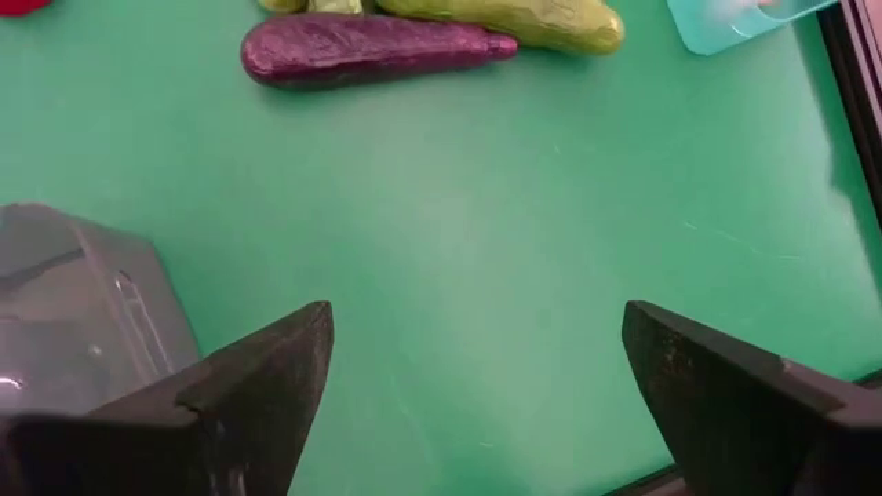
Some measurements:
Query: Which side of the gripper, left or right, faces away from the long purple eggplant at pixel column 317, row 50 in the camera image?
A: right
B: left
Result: A
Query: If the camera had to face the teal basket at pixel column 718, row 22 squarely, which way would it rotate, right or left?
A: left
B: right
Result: B
